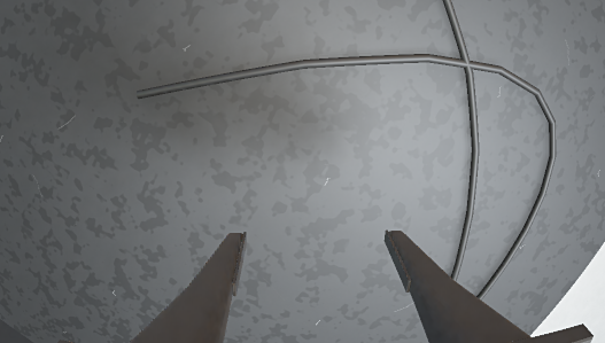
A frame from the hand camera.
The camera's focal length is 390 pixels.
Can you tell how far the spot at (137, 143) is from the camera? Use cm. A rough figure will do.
20 cm.
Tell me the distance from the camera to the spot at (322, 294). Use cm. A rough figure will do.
23 cm.
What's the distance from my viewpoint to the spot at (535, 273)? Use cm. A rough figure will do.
23 cm.
